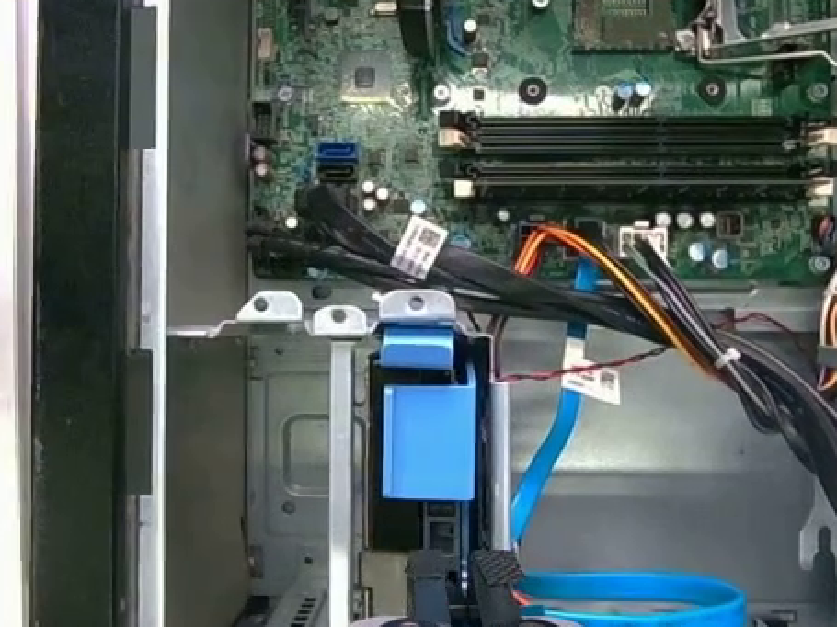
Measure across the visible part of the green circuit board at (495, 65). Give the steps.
Actual size ≈ 24.4 cm
Opposite edges: (254, 62), (830, 70)
Size in pixels = sqrt((830 - 254)^2 + (70 - 62)^2) = 576 px
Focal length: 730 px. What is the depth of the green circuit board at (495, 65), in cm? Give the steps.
Distance from the camera = focal length * actual size / size in pixels = 730 * 24.4 / 576 = 30.9 cm
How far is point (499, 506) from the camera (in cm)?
17.8
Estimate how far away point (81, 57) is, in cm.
15.6
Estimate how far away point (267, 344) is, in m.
0.327
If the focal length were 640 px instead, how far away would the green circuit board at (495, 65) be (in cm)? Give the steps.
Distance from the camera = focal length * actual size / size in pixels = 640 * 24.4 / 576 = 27.1 cm
